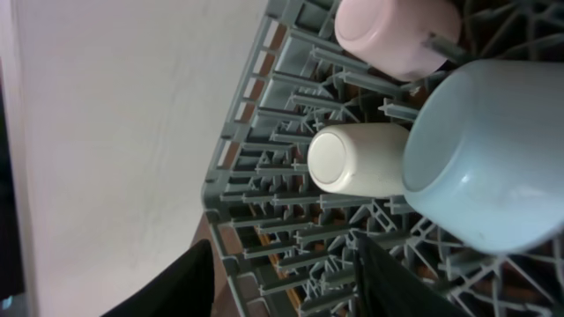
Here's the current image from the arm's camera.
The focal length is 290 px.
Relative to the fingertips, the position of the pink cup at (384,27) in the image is higher.
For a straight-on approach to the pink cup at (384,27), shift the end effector 75 mm to the right and 71 mm up.
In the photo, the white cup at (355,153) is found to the right of the gripper.
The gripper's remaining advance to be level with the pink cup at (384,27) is 155 mm.
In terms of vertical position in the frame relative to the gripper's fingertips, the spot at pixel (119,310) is further down.
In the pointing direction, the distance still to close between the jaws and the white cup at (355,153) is 135 mm.
